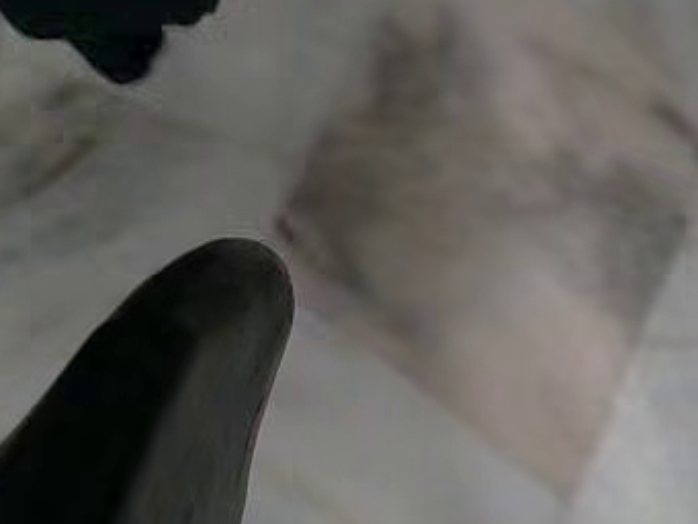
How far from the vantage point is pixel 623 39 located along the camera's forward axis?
66.5cm

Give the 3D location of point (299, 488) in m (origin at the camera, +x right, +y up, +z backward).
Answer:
(-0.035, -0.170, -0.637)

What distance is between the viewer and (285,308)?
0.105 m

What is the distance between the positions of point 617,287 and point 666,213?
0.231ft

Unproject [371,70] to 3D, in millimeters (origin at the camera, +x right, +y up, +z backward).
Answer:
(20, 162, -698)

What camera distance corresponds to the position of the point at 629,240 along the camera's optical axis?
2.059ft

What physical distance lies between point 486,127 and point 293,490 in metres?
0.319

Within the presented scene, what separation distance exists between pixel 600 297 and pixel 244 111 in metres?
0.336

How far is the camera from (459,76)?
67.9 cm

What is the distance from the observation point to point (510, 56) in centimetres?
67.7

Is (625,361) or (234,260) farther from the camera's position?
(625,361)

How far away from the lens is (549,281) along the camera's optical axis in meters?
0.632

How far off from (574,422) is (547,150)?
0.698 ft

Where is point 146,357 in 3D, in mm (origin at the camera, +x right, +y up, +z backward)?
(-17, -8, -71)

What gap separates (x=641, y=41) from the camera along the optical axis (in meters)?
0.662

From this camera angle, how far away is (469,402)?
62.8 centimetres

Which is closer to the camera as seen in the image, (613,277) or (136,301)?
(136,301)

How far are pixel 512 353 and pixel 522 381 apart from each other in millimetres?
23

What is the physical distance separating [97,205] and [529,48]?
15.59 inches

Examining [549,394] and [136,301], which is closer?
[136,301]

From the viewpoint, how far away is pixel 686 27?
662mm
